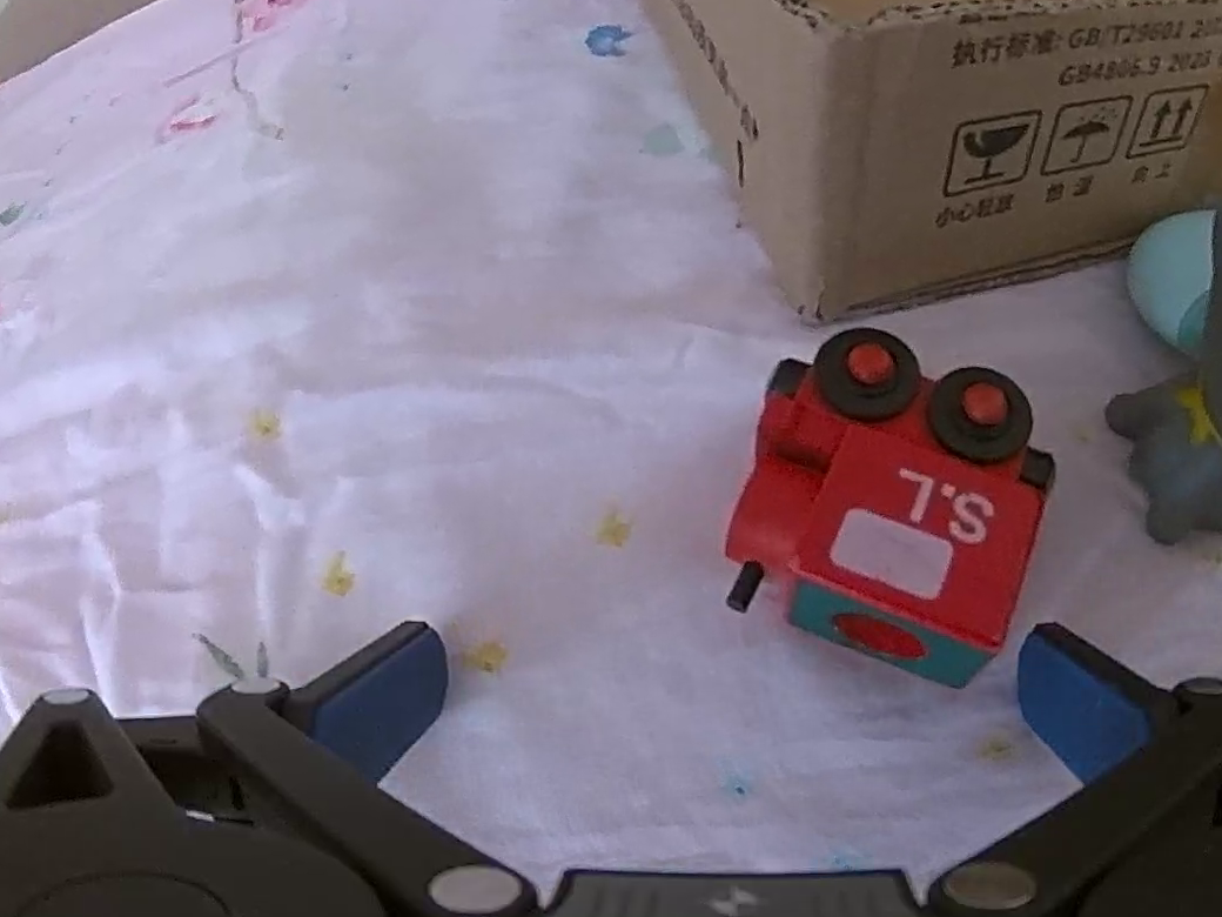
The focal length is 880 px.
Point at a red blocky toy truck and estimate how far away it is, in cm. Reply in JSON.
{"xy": [895, 490], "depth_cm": 13.7}
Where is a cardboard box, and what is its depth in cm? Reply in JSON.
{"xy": [928, 125], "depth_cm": 14.9}
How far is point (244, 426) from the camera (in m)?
0.170
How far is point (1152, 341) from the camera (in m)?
0.188
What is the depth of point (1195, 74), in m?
0.157
